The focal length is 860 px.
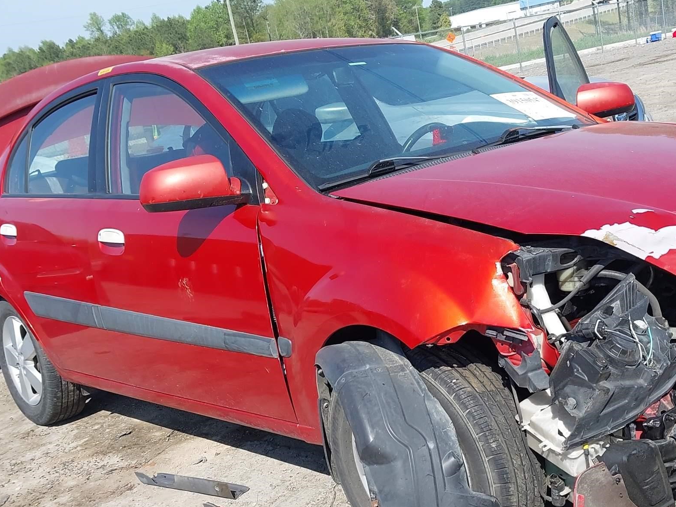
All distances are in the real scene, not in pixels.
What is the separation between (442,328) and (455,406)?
0.28 meters

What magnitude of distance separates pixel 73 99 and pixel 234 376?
1766 millimetres

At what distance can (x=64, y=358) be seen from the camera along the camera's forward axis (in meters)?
4.55

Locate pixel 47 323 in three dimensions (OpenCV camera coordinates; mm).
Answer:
(-1479, 364, 4514)

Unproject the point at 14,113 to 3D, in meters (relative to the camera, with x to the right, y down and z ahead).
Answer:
(-2.12, -0.91, 5.92)

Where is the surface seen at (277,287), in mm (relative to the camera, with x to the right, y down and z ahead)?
(-210, 121, 3048)

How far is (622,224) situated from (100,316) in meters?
2.55

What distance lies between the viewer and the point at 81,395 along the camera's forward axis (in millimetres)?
4985

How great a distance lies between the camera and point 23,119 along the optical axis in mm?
5070

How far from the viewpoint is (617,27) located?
3776 centimetres

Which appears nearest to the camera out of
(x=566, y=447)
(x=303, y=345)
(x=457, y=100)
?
(x=566, y=447)

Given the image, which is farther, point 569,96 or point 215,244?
point 569,96

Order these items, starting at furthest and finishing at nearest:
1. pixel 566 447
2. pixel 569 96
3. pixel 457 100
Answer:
pixel 569 96 → pixel 457 100 → pixel 566 447

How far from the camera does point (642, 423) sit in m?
2.32

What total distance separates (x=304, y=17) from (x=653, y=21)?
147 feet

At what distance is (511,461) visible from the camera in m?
2.46

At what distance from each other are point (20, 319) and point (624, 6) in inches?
1486

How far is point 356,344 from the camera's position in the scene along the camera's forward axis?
2.73m

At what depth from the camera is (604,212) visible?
2.35 meters

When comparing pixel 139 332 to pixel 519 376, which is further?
pixel 139 332

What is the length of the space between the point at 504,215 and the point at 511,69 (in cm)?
3092

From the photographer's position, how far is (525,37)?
35.1m

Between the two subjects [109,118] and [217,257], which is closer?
[217,257]
